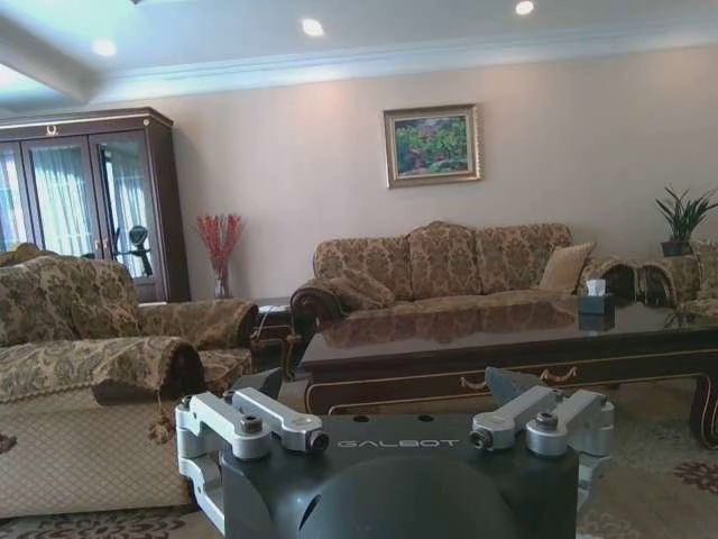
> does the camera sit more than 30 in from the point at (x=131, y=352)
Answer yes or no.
yes
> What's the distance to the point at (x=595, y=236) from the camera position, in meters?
3.809
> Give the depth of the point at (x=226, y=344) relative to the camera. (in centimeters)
233.0
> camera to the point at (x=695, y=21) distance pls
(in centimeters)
371.2
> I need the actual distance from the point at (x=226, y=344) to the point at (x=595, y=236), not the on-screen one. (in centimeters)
318.4
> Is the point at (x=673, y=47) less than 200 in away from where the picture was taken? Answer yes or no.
yes
